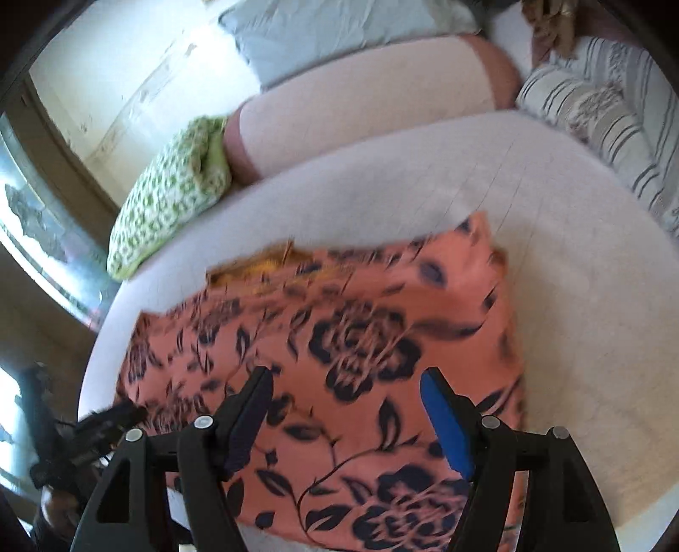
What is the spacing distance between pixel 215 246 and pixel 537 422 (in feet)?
1.767

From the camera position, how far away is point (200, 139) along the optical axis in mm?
573

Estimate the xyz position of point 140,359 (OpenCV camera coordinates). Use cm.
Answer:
(-29.1, 9.3, 28.4)

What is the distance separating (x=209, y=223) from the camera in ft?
1.807

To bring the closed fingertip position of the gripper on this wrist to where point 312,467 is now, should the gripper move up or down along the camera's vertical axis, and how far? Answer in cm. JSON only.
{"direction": "down", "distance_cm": 7.5}

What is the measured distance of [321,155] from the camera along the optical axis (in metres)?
0.564

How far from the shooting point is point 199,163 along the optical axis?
1.828 feet

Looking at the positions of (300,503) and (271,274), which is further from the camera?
(271,274)

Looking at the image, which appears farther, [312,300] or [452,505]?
[312,300]

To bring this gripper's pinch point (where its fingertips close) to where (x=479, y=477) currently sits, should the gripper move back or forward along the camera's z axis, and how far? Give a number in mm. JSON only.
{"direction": "back", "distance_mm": 80}

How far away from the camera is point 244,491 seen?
0.472 ft

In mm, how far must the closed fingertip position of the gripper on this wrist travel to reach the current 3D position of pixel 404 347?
54

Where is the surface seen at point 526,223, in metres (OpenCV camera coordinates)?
(0.191, -0.073, 0.216)

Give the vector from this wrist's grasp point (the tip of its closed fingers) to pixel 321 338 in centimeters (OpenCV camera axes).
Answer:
(-1.8, -0.3, 6.9)

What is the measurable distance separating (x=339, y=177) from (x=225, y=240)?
0.797 feet

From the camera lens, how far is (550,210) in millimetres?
211

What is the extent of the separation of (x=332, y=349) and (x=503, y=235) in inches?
7.76

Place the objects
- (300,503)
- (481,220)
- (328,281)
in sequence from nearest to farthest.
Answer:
(300,503) → (481,220) → (328,281)

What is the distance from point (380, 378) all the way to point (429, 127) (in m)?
0.533

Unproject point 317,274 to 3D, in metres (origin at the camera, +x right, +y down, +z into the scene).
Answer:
(-0.025, -0.020, 0.262)

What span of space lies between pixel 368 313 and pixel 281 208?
1.054 feet

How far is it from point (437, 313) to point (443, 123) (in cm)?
49.6

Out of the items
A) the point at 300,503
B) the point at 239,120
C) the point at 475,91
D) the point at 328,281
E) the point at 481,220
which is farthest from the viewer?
the point at 239,120

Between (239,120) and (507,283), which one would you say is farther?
(239,120)

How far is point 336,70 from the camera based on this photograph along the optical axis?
0.466 metres

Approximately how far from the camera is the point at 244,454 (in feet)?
0.233

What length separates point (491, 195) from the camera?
0.260 metres
